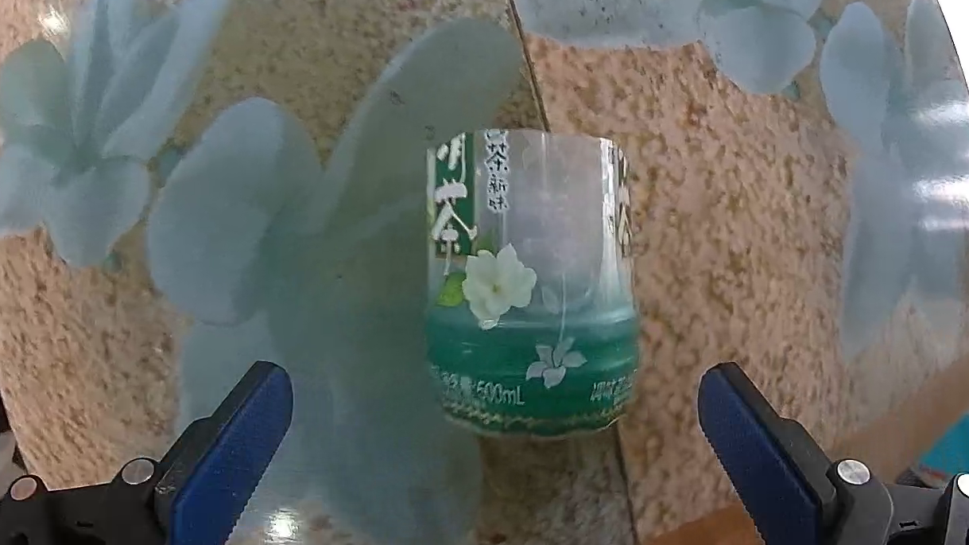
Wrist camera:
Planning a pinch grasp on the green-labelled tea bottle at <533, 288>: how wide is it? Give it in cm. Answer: 5 cm
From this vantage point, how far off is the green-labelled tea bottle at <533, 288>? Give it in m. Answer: 0.12 m
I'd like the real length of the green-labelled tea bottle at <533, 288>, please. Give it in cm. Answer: 8 cm
